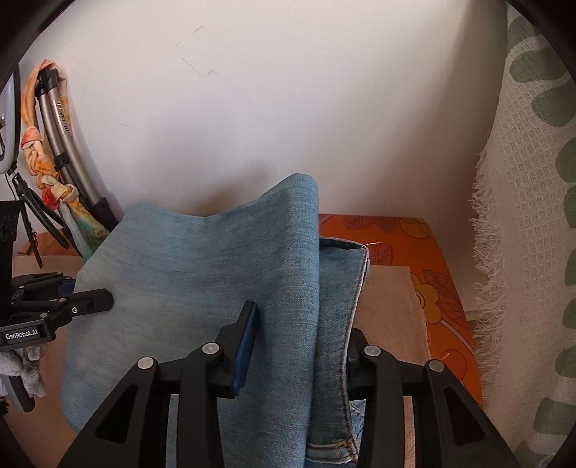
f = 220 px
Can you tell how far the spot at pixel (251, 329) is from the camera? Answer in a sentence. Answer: The spot at pixel (251, 329) is at a depth of 9.5 centimetres.
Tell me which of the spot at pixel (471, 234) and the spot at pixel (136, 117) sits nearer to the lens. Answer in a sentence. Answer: Of the spot at pixel (471, 234) and the spot at pixel (136, 117), the one in front from the camera's view is the spot at pixel (136, 117).
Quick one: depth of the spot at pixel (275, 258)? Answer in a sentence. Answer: The spot at pixel (275, 258) lies at roughly 13.0 centimetres from the camera.
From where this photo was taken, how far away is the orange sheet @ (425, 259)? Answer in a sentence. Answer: From the lens, the orange sheet @ (425, 259) is about 22.6 centimetres away.
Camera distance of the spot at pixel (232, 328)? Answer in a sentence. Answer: The range from the camera to the spot at pixel (232, 328) is 8.9 centimetres.
